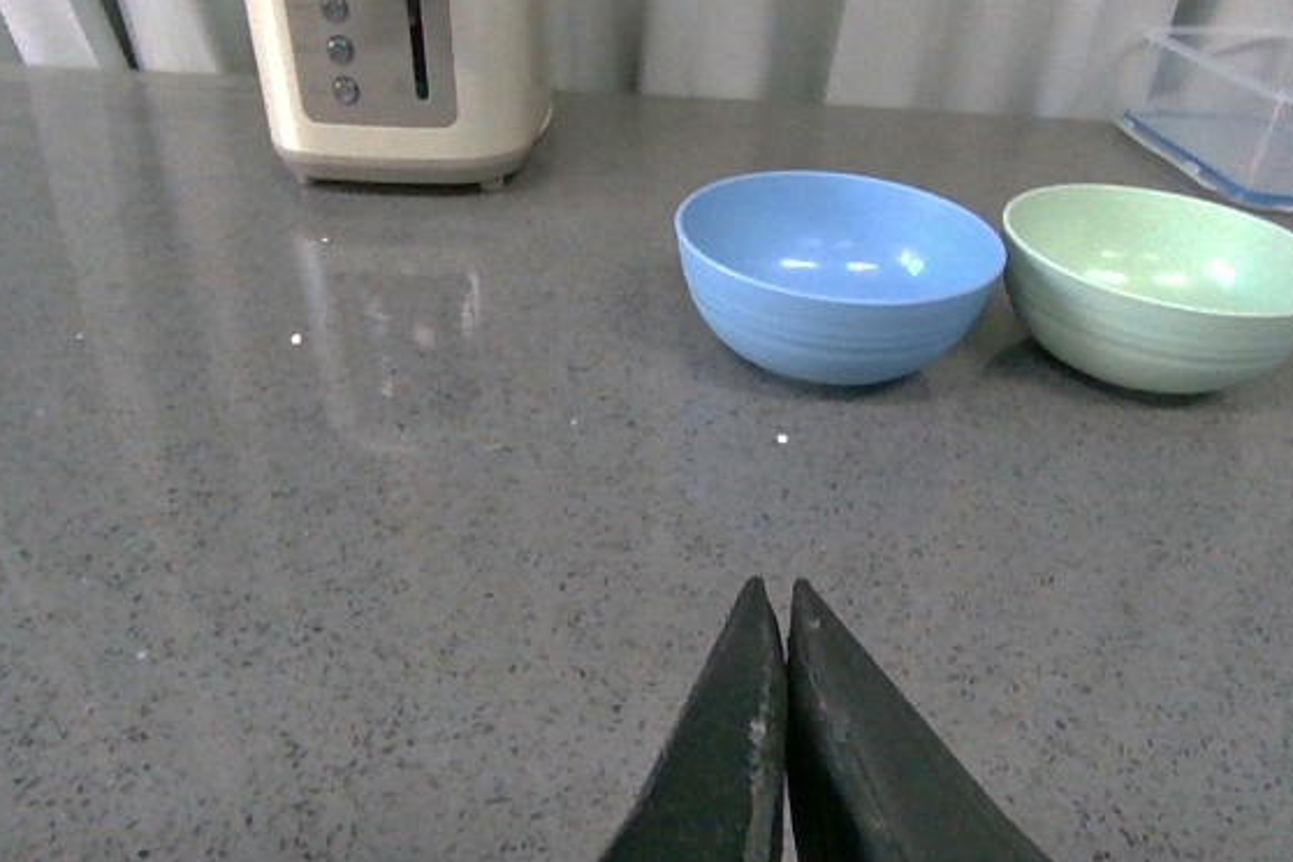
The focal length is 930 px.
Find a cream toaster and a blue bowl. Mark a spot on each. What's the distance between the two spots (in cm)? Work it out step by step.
Cream toaster: pixel (392, 12), depth ≈ 47.4 cm
Blue bowl: pixel (839, 276), depth ≈ 43.5 cm
Offset in the image plane ≈ 26.5 cm
Depth offset = 47.4 - 43.5 = 3.9 cm
Distance = sqrt(offset in the image plane^2 + depth offset^2) = sqrt(26.5^2 + 3.9^2) = 26.8 cm
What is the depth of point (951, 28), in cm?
75.1
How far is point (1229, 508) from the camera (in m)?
0.331
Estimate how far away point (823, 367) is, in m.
0.350
